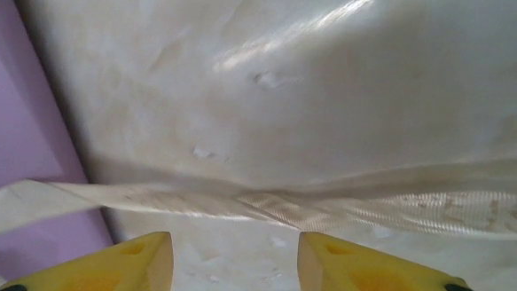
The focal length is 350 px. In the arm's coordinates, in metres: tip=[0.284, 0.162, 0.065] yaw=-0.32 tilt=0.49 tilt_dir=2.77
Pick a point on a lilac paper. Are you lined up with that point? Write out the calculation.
Lilac paper: pixel (9, 136)
Going straight down, the gripper lands at: (301, 155)
Offset right in the picture ≈ -0.148 m
Offset up in the picture ≈ -0.013 m, ignoring height (the point only appears above the landing spot because of the viewpoint)
Picture right, in the arm's axes = (cos(yaw), sin(yaw)) = (cos(-0.32), sin(-0.32)) = (0.949, -0.315)
Picture up, in the arm's axes = (-sin(yaw), cos(yaw)) = (0.315, 0.949)
Move = offset right × picture right + offset up × picture up = -0.148 × (0.949, -0.315) + (-0.013) × (0.315, 0.949) = (-0.145, 0.034) m
Target = tip + move = (0.284, 0.162) + (-0.145, 0.034) = (0.139, 0.196) m
Distance to move = √((-0.145)² + 0.034²) = 0.149 m
Lined up (within 0.02 m)? 0.149 ≥ 0.02, so no
